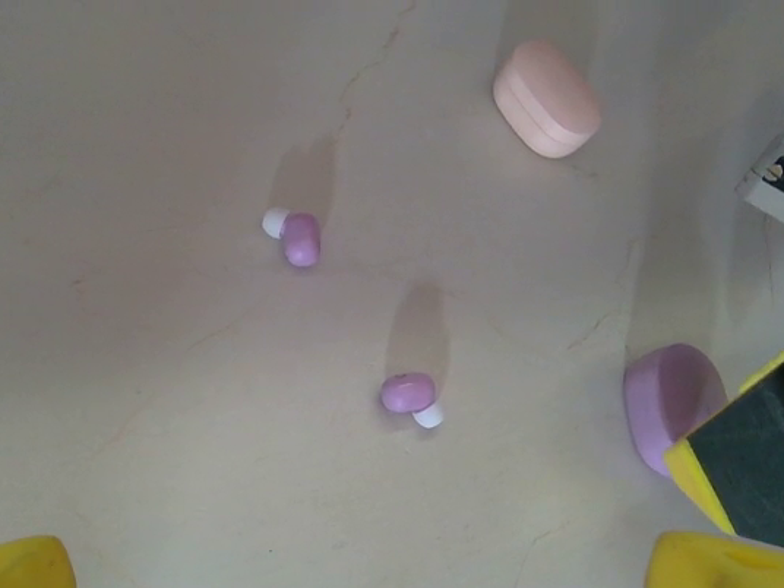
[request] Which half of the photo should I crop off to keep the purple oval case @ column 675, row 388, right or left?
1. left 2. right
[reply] 1
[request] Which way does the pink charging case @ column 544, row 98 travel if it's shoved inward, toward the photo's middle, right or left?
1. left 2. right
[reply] 1
